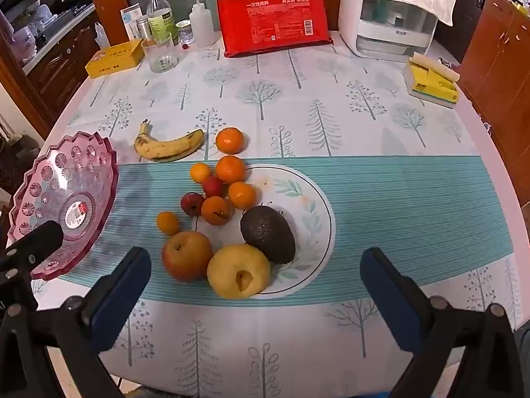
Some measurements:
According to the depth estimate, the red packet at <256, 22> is 0.518 m from the camera.
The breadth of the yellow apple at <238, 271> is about 0.072 m.
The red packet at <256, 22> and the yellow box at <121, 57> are 0.394 m apart.
